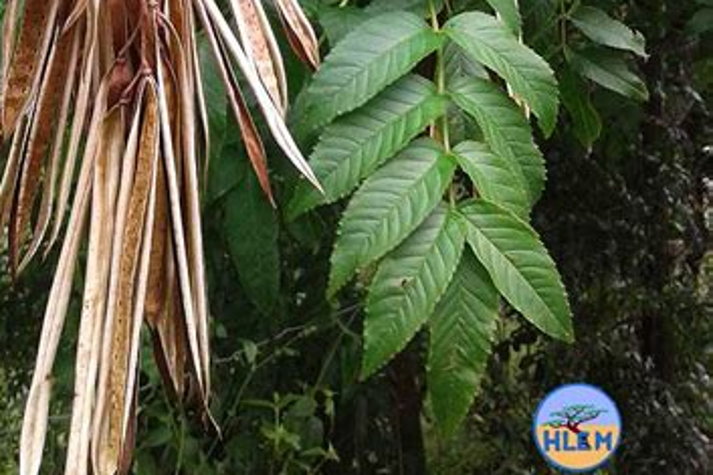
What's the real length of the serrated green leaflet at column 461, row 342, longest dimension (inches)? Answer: 3.4 inches
